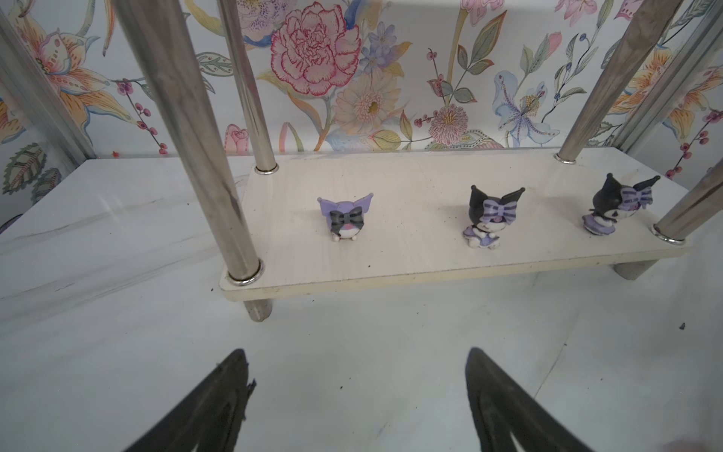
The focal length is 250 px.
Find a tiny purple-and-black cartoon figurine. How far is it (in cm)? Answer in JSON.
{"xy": [345, 214], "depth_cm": 22.7}
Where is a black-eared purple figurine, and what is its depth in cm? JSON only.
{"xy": [493, 212], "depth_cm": 22.7}
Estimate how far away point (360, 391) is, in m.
0.223
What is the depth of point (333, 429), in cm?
20.3
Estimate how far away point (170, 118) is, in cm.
12.9
